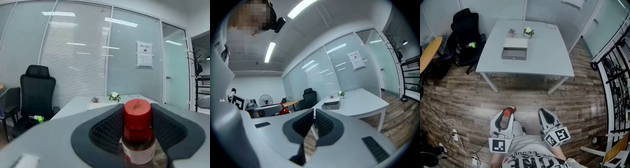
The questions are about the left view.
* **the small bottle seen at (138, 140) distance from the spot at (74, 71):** 1.5 m
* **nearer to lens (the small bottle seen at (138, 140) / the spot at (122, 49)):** the small bottle seen at (138, 140)
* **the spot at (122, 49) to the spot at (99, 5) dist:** 1.0 m
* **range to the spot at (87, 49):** 1.4 m
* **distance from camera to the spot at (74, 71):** 1.4 m
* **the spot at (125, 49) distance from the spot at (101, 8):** 0.9 m
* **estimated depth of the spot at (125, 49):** 1.5 m
